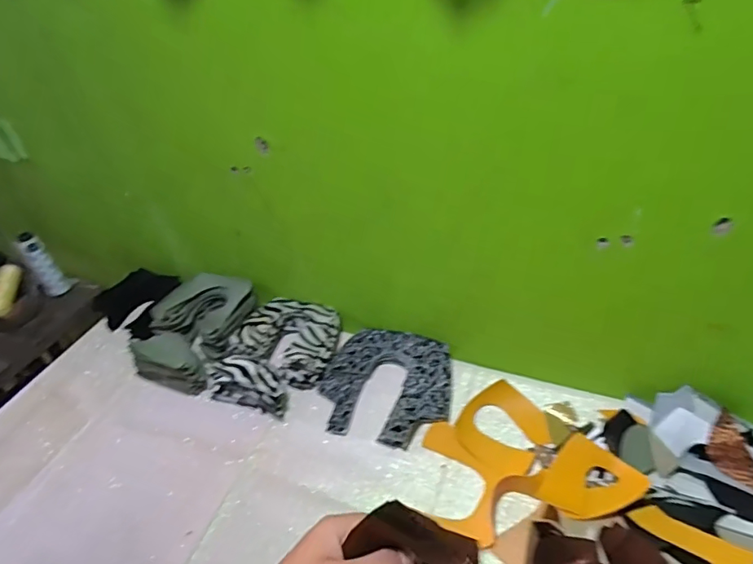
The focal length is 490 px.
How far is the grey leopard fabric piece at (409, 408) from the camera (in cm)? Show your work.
Endpoints: (317, 389), (452, 389)
Physical size: about 20.3 cm
Apparent size = 452 - 317 = 135 px
Distance from the camera = focal length * physical size / apparent size = 490 * 20.3 / 135 = 73.7 cm
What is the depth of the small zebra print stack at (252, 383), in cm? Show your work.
Endpoints: (207, 370), (287, 395)
Physical size: about 12.7 cm
Apparent size = sqrt((287 - 207)^2 + (395 - 370)^2) = 84 px
Distance from the camera = focal length * physical size / apparent size = 490 * 12.7 / 84 = 74.1 cm
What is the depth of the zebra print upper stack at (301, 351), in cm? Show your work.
Endpoints: (250, 313), (331, 358)
Physical size: about 15.4 cm
Apparent size = sqrt((331 - 250)^2 + (358 - 313)^2) = 93 px
Distance from the camera = focal length * physical size / apparent size = 490 * 15.4 / 93 = 81.1 cm
